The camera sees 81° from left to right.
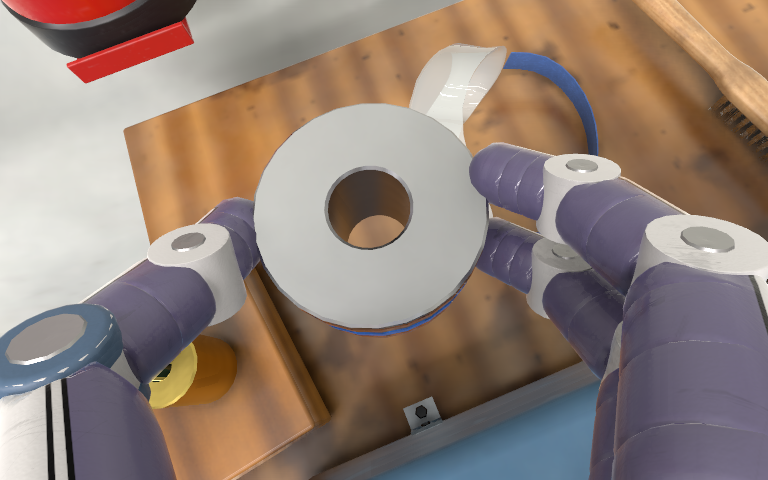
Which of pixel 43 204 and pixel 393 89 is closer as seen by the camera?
pixel 393 89

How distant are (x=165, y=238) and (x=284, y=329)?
0.867ft

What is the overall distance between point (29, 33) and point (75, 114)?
0.132 m

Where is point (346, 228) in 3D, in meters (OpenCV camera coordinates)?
(-0.013, -0.004, 0.149)

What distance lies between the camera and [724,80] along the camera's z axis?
1.222 ft

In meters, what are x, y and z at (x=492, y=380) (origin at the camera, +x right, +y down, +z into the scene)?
(0.084, 0.109, 0.346)

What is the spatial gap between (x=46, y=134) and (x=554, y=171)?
717 mm

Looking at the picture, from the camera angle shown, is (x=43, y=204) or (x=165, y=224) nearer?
(x=165, y=224)

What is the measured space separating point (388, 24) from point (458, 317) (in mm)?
486

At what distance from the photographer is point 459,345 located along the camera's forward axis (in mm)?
356

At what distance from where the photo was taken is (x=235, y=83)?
650 millimetres

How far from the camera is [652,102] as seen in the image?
408mm

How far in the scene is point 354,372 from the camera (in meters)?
0.355

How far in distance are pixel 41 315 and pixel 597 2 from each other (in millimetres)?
520

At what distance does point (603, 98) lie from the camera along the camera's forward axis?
1.355 feet

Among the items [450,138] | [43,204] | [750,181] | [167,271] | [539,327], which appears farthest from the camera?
[43,204]

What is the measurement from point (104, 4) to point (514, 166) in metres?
0.335

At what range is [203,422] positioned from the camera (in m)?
0.294

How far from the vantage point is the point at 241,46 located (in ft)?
1.954

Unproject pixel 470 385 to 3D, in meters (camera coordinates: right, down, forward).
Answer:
(0.067, 0.112, 0.346)

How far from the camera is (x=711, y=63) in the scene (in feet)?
1.240

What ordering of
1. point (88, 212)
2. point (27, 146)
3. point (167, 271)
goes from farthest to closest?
point (88, 212) → point (27, 146) → point (167, 271)

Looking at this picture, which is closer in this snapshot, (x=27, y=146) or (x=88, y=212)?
(x=27, y=146)
